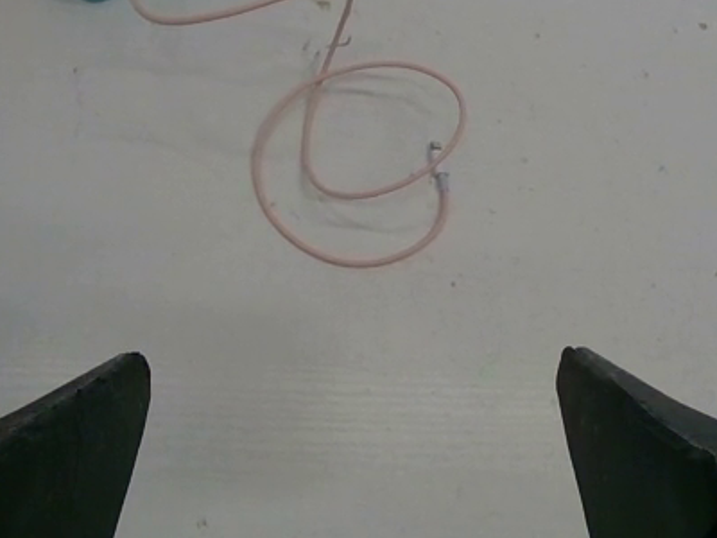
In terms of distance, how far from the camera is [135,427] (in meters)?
0.143

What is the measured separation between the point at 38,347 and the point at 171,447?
0.075 meters

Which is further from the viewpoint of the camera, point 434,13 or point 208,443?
point 434,13

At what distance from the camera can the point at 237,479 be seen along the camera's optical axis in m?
0.316

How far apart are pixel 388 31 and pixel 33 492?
358 millimetres

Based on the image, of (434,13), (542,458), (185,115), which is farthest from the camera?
(434,13)

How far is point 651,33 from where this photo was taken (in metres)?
0.447

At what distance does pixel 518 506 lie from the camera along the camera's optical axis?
1.093 ft

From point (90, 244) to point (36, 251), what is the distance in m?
0.024

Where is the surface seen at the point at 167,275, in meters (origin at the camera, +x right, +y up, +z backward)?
(-0.091, -0.003, -0.339)

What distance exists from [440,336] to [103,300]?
0.162m

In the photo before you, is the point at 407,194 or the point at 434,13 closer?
the point at 407,194

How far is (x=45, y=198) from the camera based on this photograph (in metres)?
0.341

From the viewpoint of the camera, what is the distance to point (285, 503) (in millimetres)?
316

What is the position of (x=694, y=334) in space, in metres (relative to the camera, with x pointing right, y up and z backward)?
(0.187, -0.036, -0.380)

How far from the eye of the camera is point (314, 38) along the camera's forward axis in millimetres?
397

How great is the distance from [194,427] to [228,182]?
0.123 meters

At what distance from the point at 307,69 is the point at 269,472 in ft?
0.707

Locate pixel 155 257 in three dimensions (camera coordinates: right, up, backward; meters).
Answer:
(-0.097, 0.006, -0.341)

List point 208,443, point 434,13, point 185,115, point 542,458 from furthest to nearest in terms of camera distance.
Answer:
1. point 434,13
2. point 185,115
3. point 542,458
4. point 208,443

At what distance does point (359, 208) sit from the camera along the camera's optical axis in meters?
0.368

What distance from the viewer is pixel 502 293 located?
0.367 m

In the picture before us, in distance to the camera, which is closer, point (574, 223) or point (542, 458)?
point (542, 458)
